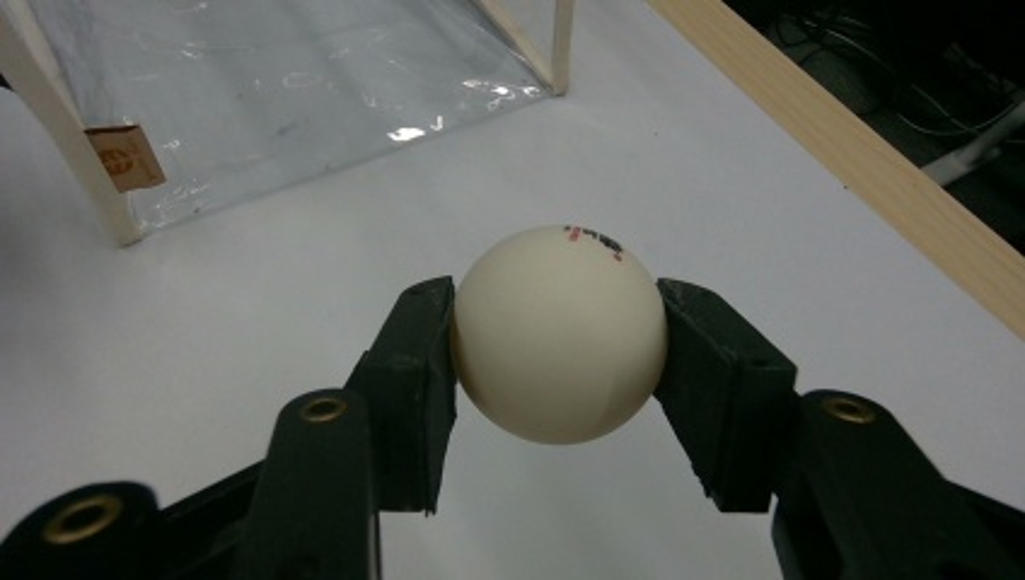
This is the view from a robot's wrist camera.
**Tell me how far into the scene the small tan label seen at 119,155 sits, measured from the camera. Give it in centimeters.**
20.3 cm

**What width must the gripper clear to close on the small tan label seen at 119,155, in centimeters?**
1.9 cm

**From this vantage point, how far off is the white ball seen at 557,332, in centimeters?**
8.0 cm

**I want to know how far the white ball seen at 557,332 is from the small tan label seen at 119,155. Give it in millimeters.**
210 mm

